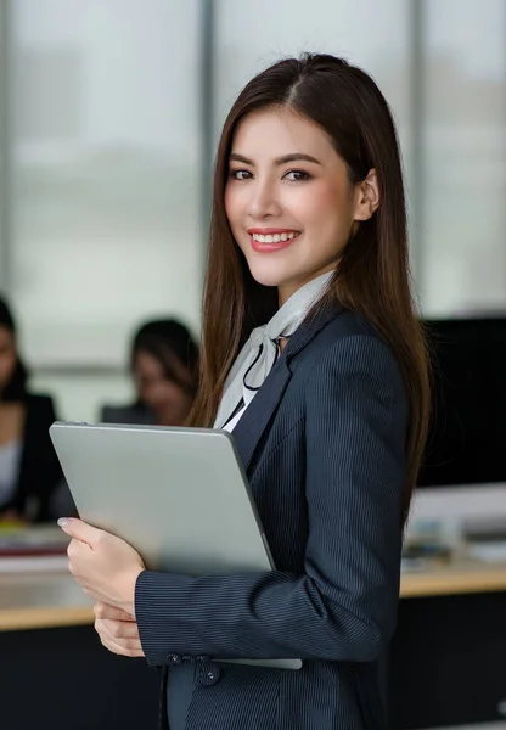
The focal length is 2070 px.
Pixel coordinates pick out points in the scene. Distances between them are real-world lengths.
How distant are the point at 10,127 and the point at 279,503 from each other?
26.5ft

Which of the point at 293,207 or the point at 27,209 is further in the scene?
the point at 27,209

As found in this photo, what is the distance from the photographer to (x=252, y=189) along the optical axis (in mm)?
2765

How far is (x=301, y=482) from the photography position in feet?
8.41

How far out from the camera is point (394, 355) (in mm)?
2633

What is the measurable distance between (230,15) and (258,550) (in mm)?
8367

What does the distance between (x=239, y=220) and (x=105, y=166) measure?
7.79 m

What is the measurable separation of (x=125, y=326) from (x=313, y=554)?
827cm

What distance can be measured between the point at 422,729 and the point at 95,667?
3.13 ft

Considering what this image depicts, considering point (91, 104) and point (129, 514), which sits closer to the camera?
point (129, 514)

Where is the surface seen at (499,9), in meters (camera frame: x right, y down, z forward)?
(1.34, -1.94, 11.27)

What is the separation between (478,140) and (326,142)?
8647 millimetres

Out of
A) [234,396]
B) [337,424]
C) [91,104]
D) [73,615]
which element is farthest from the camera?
[91,104]

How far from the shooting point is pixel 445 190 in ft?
36.6

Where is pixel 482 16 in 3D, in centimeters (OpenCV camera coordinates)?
(124, -188, 1119)

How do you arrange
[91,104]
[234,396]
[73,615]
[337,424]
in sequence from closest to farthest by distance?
1. [337,424]
2. [234,396]
3. [73,615]
4. [91,104]

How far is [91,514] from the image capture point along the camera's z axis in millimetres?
2791

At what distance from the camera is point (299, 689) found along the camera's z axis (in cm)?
262

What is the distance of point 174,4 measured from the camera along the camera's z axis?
1052 centimetres

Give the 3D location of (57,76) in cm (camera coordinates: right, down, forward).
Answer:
(-98, -145, 1042)

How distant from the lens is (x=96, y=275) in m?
10.6

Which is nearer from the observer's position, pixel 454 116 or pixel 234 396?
pixel 234 396

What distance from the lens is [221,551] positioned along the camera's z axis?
2.62 metres
